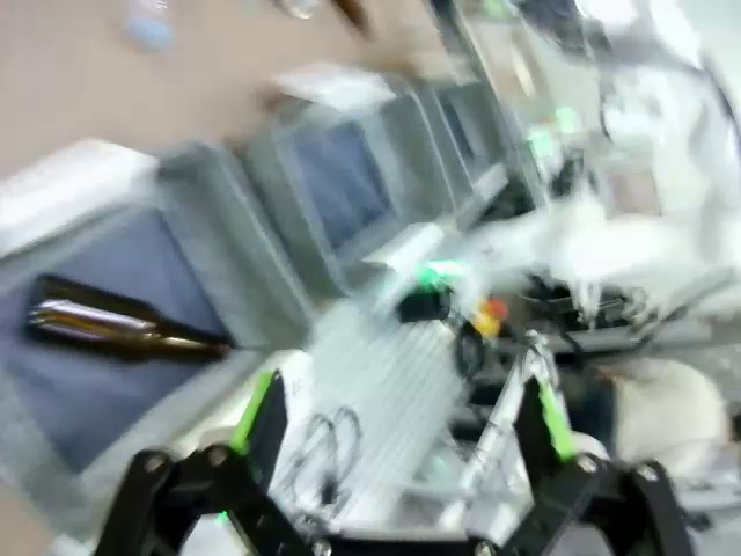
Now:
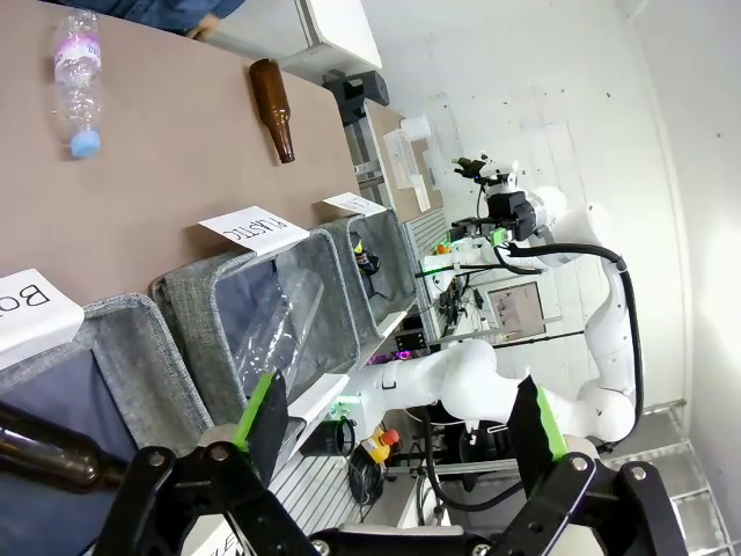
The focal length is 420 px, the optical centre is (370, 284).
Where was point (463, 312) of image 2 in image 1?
[574, 187]
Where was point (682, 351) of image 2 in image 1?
out of view
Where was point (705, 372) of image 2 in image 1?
out of view
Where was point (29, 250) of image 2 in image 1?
[93, 127]
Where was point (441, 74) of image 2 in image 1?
out of view
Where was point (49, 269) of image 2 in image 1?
[115, 140]
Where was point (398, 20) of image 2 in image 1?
out of view
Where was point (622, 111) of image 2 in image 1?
out of view
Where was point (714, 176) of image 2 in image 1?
out of view
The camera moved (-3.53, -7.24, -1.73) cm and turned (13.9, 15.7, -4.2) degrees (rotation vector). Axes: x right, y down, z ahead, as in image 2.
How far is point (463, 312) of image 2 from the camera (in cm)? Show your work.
In image 1: (574, 187)
Lens distortion: too large to triangulate
Depth ≈ 243.8 cm
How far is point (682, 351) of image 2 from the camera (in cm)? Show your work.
In image 1: out of view, so can't triangulate
Depth ≈ 290.5 cm
